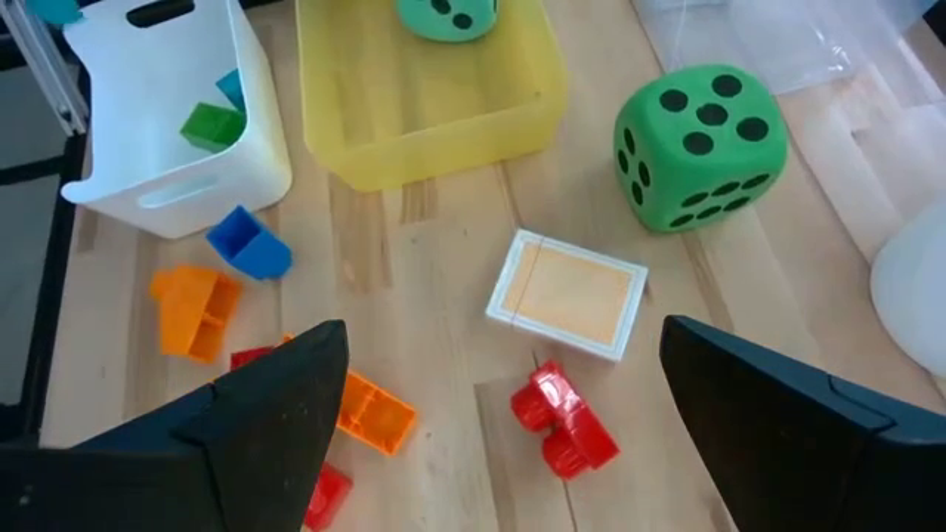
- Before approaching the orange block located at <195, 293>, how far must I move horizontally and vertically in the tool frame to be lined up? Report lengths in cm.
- left 20.4 centimeters, down 8.3 centimeters
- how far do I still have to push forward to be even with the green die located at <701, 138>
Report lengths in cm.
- 18.8 centimeters
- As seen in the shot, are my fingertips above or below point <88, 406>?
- above
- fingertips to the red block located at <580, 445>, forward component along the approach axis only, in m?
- 0.121 meters
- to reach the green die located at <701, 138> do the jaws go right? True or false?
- true
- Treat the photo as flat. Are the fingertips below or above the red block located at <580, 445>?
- above
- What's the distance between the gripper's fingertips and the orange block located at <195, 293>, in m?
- 0.306 meters
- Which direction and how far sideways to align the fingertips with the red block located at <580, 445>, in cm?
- right 5.1 centimeters
